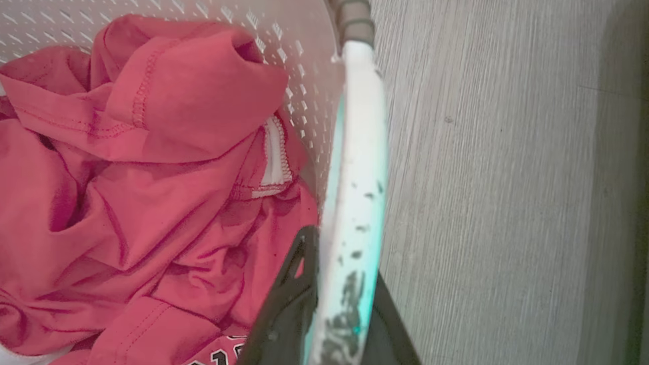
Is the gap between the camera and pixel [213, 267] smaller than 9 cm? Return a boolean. false
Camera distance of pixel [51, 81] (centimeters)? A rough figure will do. Maybe 20 cm.
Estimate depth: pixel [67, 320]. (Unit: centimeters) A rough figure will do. Its depth is about 19 cm.
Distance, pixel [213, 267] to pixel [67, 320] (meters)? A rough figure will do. I'd say 0.09 m.
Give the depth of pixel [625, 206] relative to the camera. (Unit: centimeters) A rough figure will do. 26 cm, roughly.
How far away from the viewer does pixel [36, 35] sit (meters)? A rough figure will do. Looks like 0.20 m.
